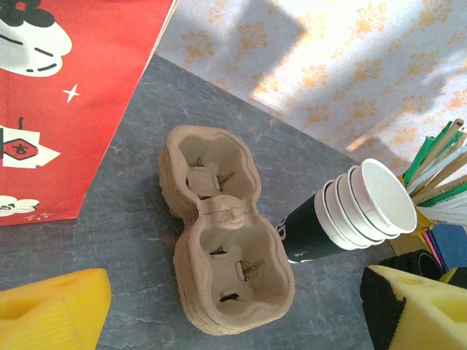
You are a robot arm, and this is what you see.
Query: Should the camera swing right or left to carry the red paper bag located at (66, 109) away from the centre of the view?
(1) right
(2) left
Result: (1)
Query: Suppose you trimmed away the left half of the picture. Would most of the red paper bag located at (66, 109) remain?
(1) no
(2) yes
Result: (1)
